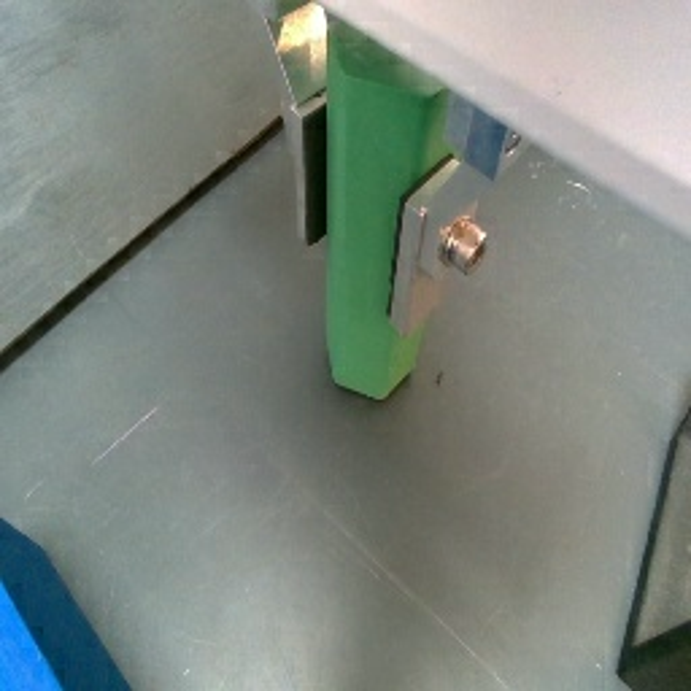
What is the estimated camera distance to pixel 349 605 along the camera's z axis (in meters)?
0.144

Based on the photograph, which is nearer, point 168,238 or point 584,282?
point 584,282

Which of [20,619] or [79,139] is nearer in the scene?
[20,619]

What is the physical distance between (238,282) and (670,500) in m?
0.196

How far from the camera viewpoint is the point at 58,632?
112 mm

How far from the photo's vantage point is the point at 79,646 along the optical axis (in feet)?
0.393

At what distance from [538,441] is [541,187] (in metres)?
0.132

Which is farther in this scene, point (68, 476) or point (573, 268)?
point (573, 268)

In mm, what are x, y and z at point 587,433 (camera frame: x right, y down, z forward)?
(103, 26, 173)

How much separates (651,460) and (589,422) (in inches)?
0.94

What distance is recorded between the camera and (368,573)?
14.9 centimetres

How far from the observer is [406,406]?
18.1 centimetres

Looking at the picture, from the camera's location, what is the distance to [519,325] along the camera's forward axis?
20.0 cm

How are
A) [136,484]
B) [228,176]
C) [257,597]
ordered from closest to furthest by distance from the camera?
[257,597] < [136,484] < [228,176]

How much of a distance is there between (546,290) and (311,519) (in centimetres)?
14.3

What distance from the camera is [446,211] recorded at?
0.373 feet

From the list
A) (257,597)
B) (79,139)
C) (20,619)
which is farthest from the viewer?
(79,139)

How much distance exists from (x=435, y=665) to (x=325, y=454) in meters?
0.068

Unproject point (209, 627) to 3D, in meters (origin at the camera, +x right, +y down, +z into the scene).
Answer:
(-0.043, 0.071, 0.142)

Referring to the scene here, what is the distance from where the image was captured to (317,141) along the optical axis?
130 mm

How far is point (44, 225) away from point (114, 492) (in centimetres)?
10.7

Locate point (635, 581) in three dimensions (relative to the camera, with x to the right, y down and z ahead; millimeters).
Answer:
(104, 61, 145)

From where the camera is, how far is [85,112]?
21.2cm
